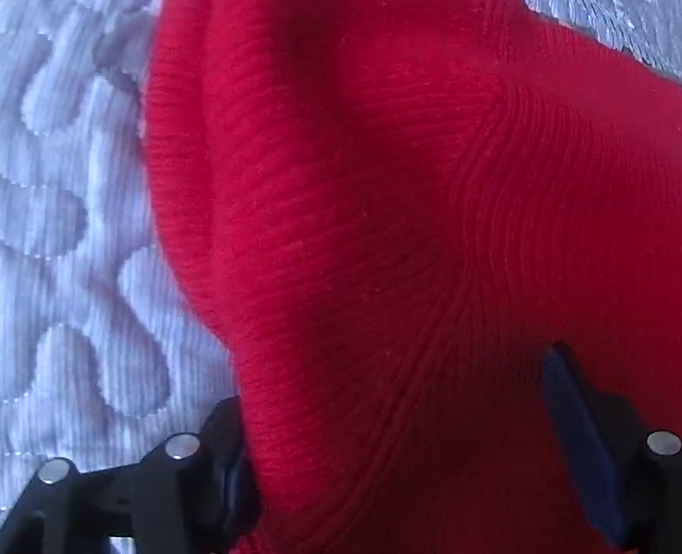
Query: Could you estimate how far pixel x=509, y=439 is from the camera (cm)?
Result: About 11.8 centimetres.
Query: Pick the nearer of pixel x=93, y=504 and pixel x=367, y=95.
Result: Pixel x=93, y=504.
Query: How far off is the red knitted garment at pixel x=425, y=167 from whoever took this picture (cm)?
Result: About 11.8 centimetres.
